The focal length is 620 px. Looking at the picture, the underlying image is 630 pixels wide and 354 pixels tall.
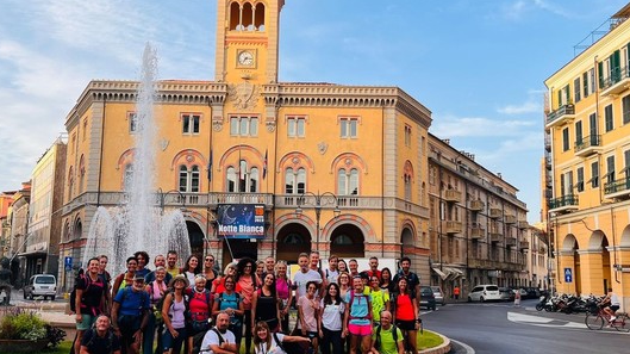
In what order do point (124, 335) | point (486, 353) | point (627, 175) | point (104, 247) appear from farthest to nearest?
point (104, 247) → point (627, 175) → point (486, 353) → point (124, 335)

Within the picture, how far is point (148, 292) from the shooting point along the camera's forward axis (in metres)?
10.5

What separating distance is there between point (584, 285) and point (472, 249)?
28.3 metres

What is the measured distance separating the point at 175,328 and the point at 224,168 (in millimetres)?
35948

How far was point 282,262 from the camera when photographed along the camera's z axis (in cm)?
1124

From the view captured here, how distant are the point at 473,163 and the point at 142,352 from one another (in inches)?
2542

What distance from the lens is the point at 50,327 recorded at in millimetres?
11980

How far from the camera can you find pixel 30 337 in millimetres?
11366

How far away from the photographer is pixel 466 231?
65.2 m

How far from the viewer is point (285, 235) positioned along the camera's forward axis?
47.2 metres

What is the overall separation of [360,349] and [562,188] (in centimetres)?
3412

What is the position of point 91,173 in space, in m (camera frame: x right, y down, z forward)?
(-16.62, -0.27, 45.19)

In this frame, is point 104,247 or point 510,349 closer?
point 510,349

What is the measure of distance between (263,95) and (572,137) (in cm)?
2172

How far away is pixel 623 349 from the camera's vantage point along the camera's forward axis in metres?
16.0

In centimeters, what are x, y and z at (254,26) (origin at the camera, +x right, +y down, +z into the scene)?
(-490, -1206, 4964)

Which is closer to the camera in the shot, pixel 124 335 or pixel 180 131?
pixel 124 335

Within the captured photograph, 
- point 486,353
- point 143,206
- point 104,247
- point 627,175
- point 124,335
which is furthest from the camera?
point 104,247

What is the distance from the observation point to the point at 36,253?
6897cm

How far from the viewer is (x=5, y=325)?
37.1 ft

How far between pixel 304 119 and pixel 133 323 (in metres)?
37.4

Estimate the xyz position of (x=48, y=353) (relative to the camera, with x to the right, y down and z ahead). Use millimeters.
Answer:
(-5114, 3378, 11577)
